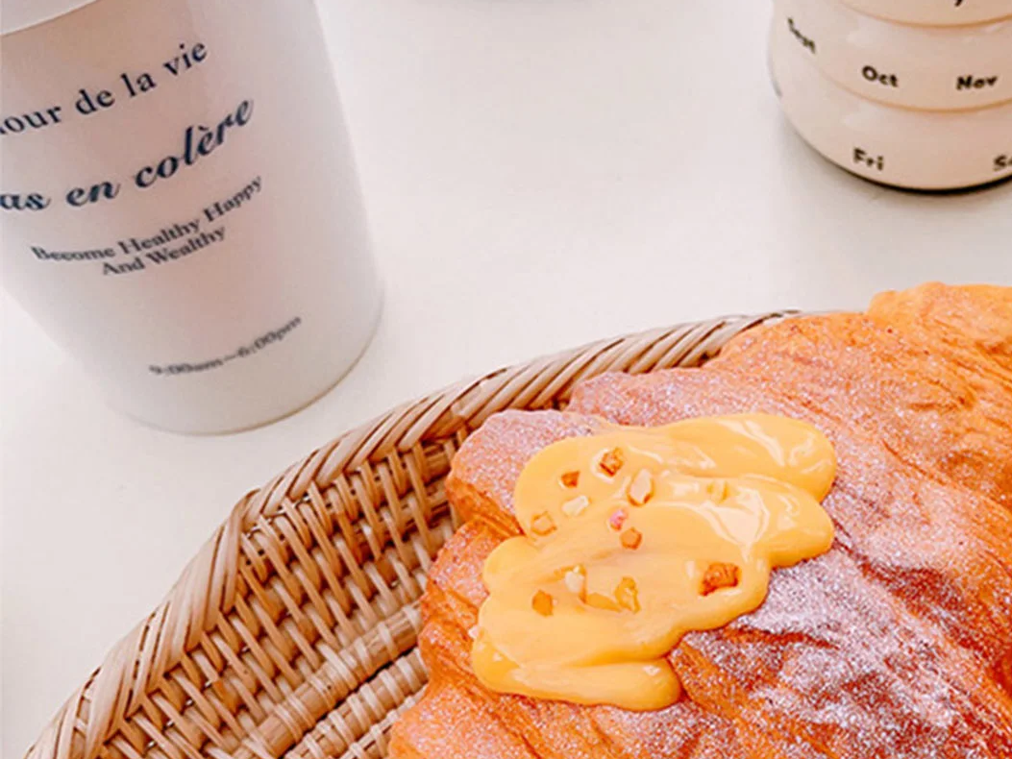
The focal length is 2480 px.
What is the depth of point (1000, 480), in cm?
39.2
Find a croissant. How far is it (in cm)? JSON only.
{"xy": [762, 718], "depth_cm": 37.1}
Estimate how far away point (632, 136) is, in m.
0.514
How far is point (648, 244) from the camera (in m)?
0.499
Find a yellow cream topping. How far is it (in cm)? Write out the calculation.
Position in the image: (644, 553)
Opposite edges: (474, 667), (822, 433)
Apparent size = sqrt((822 - 474)^2 + (667 - 433)^2) = 419 px
Real size: about 6.4 cm
Depth = focal length * real size / apparent size = 2480 * 6.4 / 419 = 37.9 cm
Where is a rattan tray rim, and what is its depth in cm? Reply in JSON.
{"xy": [657, 343], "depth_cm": 42.9}
